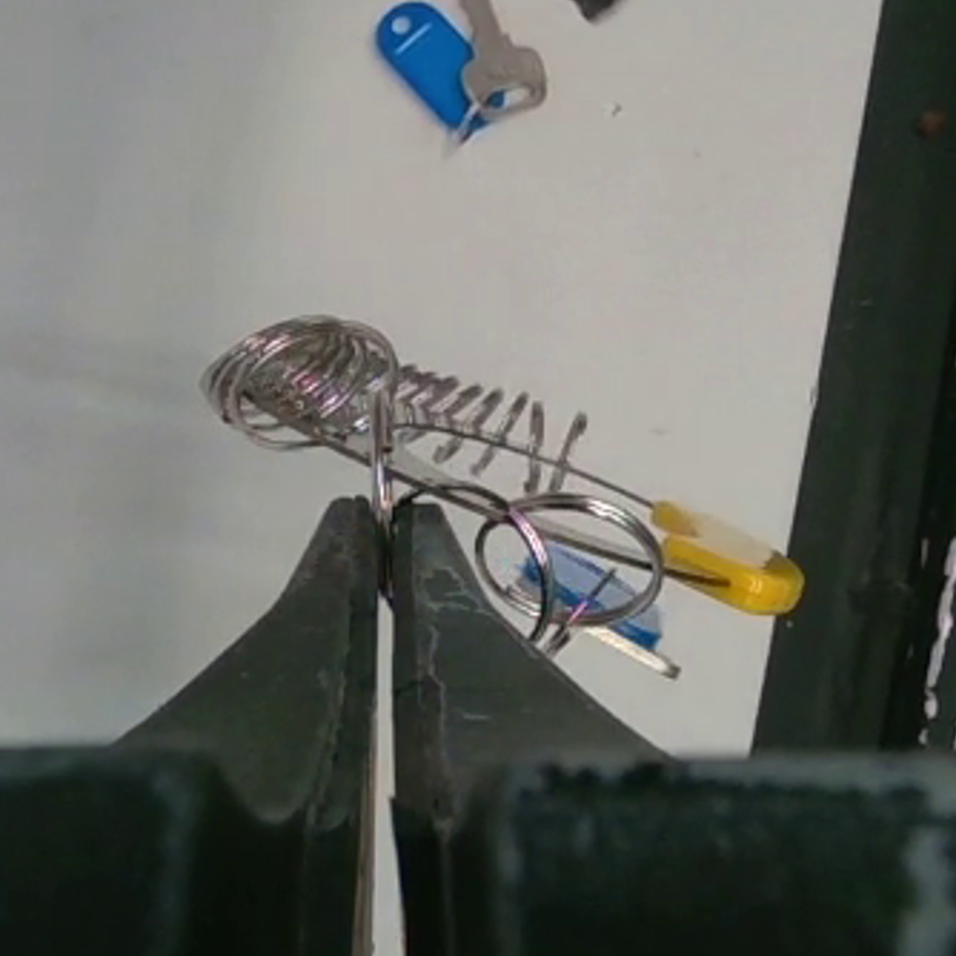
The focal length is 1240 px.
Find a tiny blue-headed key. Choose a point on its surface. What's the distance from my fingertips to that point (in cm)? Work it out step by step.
Where the fingertips would meet: at (386, 529), depth ≈ 14.9 cm
Tiny blue-headed key: at (425, 47), depth ≈ 37.6 cm
Ahead = object depth - fingertip depth = 37.6 - 14.9 = 22.7 cm
Right of the fingertips ≈ 0.8 cm
Down from the fingertips ≈ -12.0 cm
Total distance = sqrt(ahead^2 + right^2 + down^2) = sqrt(22.7^2 + 0.8^2 + (-12.0)^2) = 25.7 cm
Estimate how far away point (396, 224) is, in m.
0.373
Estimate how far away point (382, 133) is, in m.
0.378
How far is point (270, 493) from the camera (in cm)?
37.1
